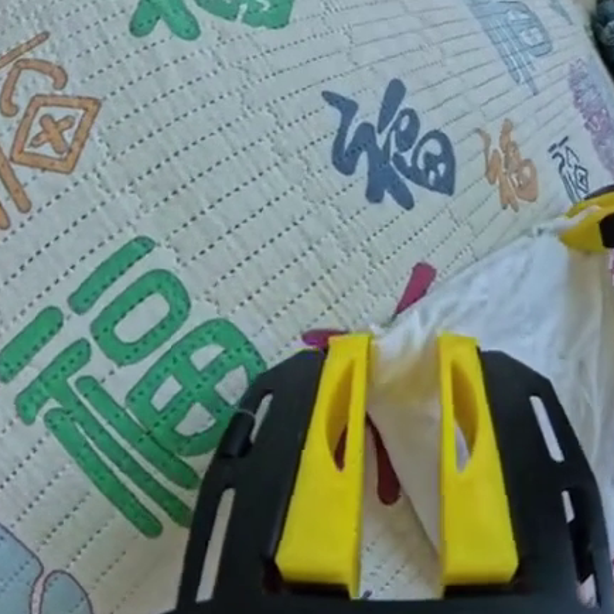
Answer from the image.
The estimated depth of the point at x=575, y=29 from the camera is 14 inches.
Relative to the camera, the point at x=244, y=249 sits at a depth of 7 inches.
As the crow flies, the point at x=259, y=327 to the point at x=575, y=29 is 21 inches.
The camera's distance to the point at x=89, y=412 comes out to 6 inches.
The camera's distance to the point at x=394, y=12 is greater than its distance to the point at x=259, y=327 by 2 inches.
Depth comparison of the point at x=439, y=38 and the point at x=454, y=532: the farther is the point at x=439, y=38.
A string stretched from the point at x=454, y=532 to the point at x=394, y=12 would measure 11 inches.
The Euclidean distance from the point at x=439, y=38 to the point at x=89, y=412 measures 12 inches.
